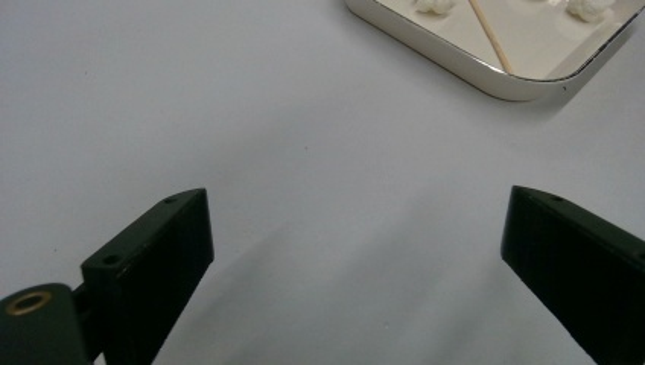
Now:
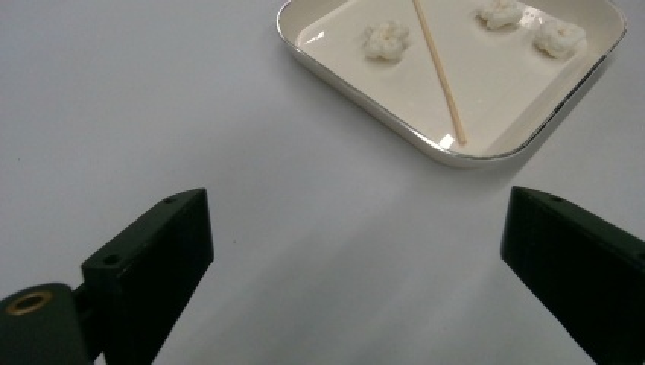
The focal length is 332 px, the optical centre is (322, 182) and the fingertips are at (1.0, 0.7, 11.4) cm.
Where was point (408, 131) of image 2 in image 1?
[467, 59]
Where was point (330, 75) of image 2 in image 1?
[391, 13]
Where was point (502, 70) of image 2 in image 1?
[540, 28]
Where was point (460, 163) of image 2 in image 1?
[512, 90]
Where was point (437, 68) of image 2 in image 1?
[483, 22]
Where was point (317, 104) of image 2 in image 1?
[373, 46]
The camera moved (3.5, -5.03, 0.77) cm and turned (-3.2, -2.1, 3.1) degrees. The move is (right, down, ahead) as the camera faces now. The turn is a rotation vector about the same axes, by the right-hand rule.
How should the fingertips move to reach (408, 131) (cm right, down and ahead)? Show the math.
In image 1: (467, 59)
Lens distortion: small
Without the rotation = (467, 59) rotated by (3.2, 2.1, -3.1) degrees = (478, 27)
Parallax in y = 27 − 131 = -104 px
Pixels from centre = 27 − 182 = -155 px
Depth = (focal length × move down − pixels from centre × move ahead) / parallax = (332 × (-5.03) − (-155) × 0.77) / (-104) = (-1669.96 − (-119.35)) / (-104) = -1550.61 / (-104) = 14.9 cm
Right of the camera = (x − centre x) × depth / focal length = (408 − 322) × 14.9 / 332 = 3.9 cm
Down from the camera = (y − centre y) × depth / focal length = (131 − 182) × 14.9 / 332 = -2.3 cm
Offset = (right, down, depth) − fingertips = (3.9, -2.3, 14.9) − (1.0, 0.7, 11.4) = (2.9, -3.0, 3.5) cm
Between the fingers? no
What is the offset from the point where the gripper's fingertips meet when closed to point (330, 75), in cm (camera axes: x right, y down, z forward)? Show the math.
In image 1: (391, 13)
Lens distortion: small
Without the rotation = (391, 13) rotated by (3.2, 2.1, -3.1) degrees = (396, -17)
Parallax in y = -17 − 75 = -92 px
Pixels from centre = -17 − 182 = -199 px
Depth = (focal length × move down − pixels from centre × move ahead) / parallax = (332 × (-5.03) − (-199) × 0.77) / (-92) = (-1669.96 − (-153.23)) / (-92) = -1516.73 / (-92) = 16.5 cm
Right of the camera = (x − centre x) × depth / focal length = (330 − 322) × 16.5 / 332 = 0.4 cm
Down from the camera = (y − centre y) × depth / focal length = (75 − 182) × 16.5 / 332 = -5.3 cm
Offset = (right, down, depth) − fingertips = (0.4, -5.3, 16.5) − (1.0, 0.7, 11.4) = (-0.6, -6.0, 5.1) cm
Between the fingers? no
